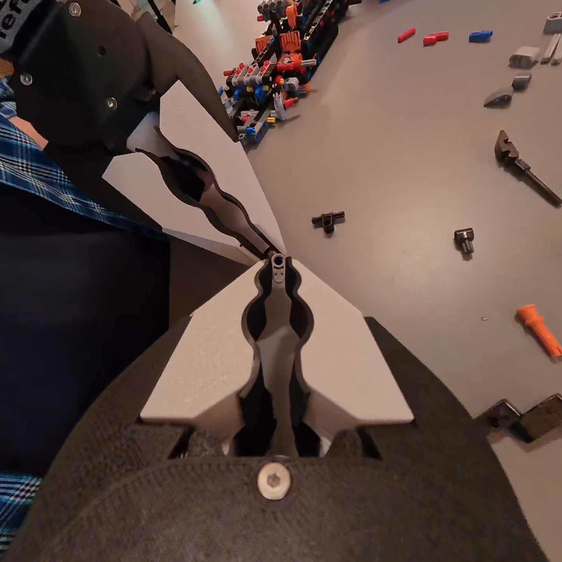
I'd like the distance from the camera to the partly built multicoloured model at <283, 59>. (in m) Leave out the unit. 0.291
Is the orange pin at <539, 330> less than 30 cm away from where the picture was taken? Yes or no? yes
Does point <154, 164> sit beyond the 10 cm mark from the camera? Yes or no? yes
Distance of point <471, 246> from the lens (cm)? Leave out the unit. 15.6
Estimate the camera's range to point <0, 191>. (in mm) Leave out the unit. 185
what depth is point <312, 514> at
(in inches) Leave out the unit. 1.7
